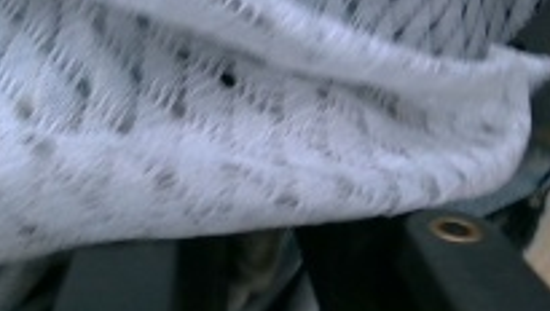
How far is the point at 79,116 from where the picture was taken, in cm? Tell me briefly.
The point at 79,116 appears at a camera distance of 7.0cm.
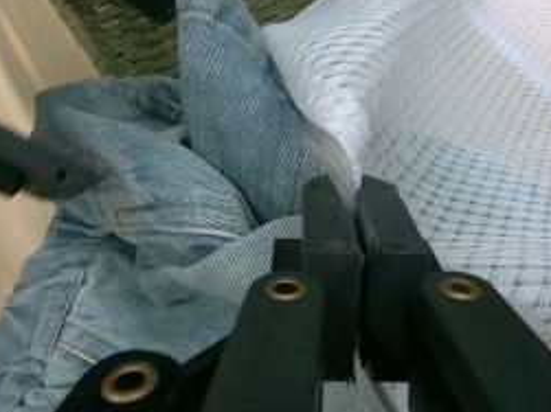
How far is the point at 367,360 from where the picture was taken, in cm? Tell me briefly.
The point at 367,360 appears at a camera distance of 8.4cm.
